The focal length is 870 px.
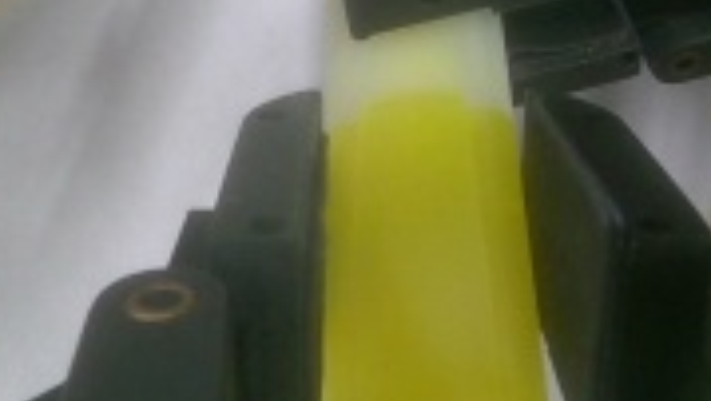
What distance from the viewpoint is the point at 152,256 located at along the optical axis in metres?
0.15

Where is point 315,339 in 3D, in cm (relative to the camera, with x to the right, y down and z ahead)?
(-0.4, 1.2, 7.9)

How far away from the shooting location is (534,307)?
8.8 centimetres

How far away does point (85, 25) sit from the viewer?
0.15 m

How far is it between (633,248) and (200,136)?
0.325 ft

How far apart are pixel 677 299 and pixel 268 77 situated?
0.10 meters

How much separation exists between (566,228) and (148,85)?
0.10 metres

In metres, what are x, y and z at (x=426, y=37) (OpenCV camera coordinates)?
(0.008, -0.019, 0.097)

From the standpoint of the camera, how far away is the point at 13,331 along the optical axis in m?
0.14

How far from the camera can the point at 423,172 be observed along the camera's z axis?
90 millimetres

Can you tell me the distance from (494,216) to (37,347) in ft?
0.28

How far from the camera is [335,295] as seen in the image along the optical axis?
0.09 meters

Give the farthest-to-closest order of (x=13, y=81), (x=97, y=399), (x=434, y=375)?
(x=13, y=81) → (x=434, y=375) → (x=97, y=399)

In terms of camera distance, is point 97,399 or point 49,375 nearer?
point 97,399

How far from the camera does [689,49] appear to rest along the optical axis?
0.13 meters

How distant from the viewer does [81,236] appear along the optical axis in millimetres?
146

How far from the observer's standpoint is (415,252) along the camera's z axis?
8.8 centimetres

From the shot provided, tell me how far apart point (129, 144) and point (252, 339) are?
0.283 ft

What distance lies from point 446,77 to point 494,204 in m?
0.01

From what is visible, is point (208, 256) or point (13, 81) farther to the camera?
point (13, 81)

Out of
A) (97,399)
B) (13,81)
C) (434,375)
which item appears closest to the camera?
(97,399)

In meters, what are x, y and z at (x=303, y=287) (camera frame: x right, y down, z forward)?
(-0.004, 0.007, 0.075)
